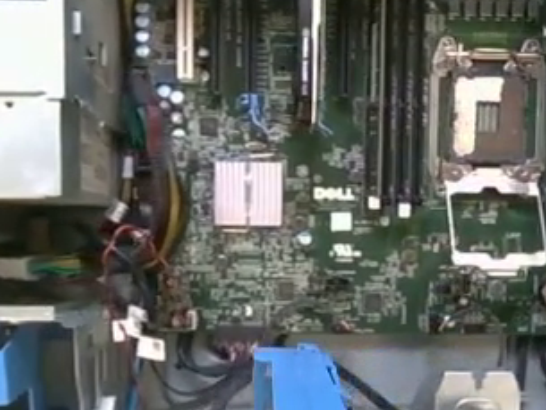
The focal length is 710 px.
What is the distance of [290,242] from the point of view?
480 mm

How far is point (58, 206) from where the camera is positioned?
0.472 meters

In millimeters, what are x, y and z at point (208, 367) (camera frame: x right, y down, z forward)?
(-44, 111, 471)

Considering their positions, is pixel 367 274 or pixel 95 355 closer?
pixel 95 355

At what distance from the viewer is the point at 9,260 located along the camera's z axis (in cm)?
38.4

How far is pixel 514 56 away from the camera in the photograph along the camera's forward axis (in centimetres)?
48.5

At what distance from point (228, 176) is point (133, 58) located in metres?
0.097

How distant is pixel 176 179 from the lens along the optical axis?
408 millimetres

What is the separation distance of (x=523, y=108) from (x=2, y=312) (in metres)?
0.352

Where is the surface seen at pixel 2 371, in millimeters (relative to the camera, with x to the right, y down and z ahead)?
(-130, 80, 330)

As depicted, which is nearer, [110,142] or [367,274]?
[110,142]

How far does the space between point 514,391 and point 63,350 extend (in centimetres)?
25.7

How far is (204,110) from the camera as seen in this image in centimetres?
48.0

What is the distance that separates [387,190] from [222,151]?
112 millimetres

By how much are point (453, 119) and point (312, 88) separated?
0.402 feet

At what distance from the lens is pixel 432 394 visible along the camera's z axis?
15.83 inches

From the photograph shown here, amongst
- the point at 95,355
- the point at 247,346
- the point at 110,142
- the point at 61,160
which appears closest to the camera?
the point at 61,160

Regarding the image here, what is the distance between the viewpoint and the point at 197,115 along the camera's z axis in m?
0.480

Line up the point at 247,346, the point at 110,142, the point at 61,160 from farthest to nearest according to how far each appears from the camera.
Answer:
the point at 247,346 > the point at 110,142 > the point at 61,160

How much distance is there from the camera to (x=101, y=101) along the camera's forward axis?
0.409 meters

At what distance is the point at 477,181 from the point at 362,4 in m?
0.137

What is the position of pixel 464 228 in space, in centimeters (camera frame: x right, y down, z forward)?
(12.9, 1.7, 48.4)
